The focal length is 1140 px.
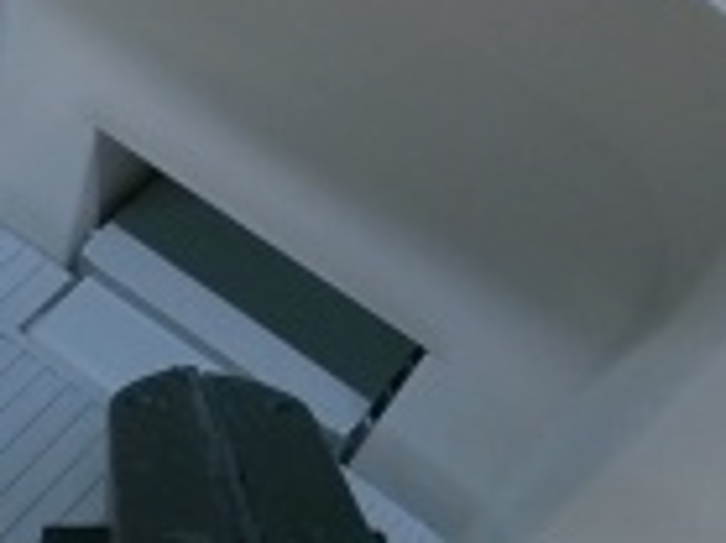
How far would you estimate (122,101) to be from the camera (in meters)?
0.113

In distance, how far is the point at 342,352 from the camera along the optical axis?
12.9cm

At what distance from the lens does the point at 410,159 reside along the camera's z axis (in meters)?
0.099

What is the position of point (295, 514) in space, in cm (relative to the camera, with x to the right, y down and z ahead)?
(-0.5, 1.7, 7.9)

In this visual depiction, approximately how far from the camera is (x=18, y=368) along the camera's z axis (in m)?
0.117

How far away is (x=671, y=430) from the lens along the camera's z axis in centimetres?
9.8

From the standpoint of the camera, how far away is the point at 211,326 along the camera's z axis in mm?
129

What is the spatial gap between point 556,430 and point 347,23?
0.133ft

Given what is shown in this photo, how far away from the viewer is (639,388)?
9.8 centimetres

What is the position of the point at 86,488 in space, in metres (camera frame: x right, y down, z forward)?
(-0.028, 0.022, 0.111)

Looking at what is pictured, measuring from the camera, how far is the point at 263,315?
0.430ft

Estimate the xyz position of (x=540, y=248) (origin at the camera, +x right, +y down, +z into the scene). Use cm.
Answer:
(1.4, -0.2, 9.8)

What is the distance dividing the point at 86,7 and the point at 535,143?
45 millimetres

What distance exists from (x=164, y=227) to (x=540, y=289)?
0.161 feet

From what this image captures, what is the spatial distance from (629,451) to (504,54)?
0.118 feet

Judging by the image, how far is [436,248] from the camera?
0.344 ft

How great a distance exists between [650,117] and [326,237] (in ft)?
0.117
